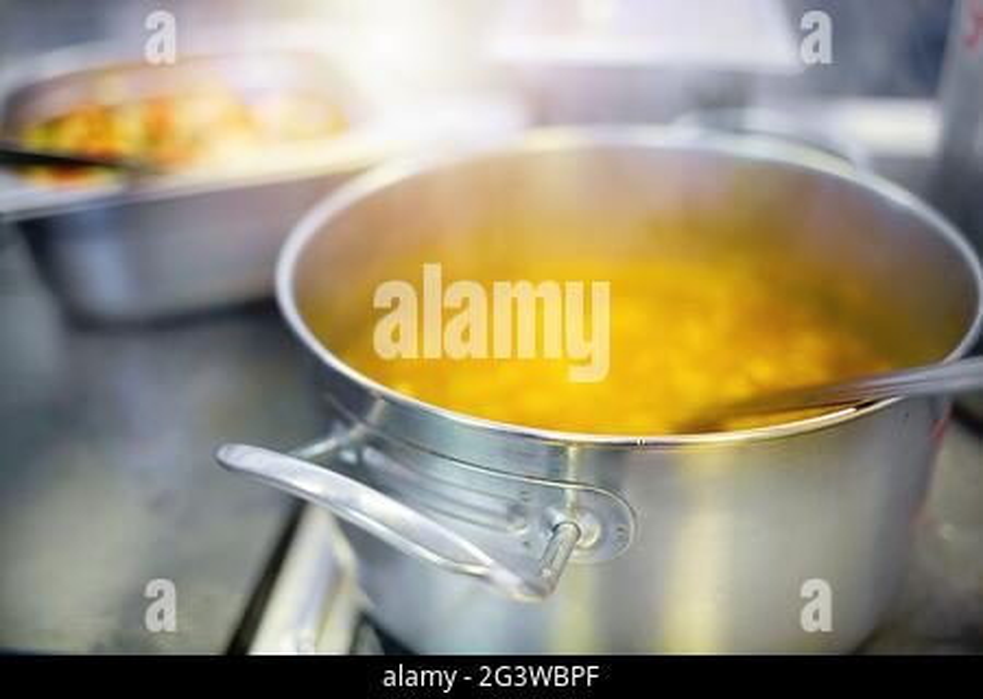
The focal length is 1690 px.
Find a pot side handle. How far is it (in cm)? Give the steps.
Pixel: (400, 520)
Endpoints: (217, 455), (558, 577)
Size in the image = √((558 - 217)² + (577 - 455)²) = 362 px
Physical size ≈ 14.0 cm
Depth = focal length × physical size / size in the image = 1690 × 14.0 / 362 = 65.4 cm
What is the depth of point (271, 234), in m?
0.929
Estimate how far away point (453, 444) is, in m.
0.671
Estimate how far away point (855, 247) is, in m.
0.840
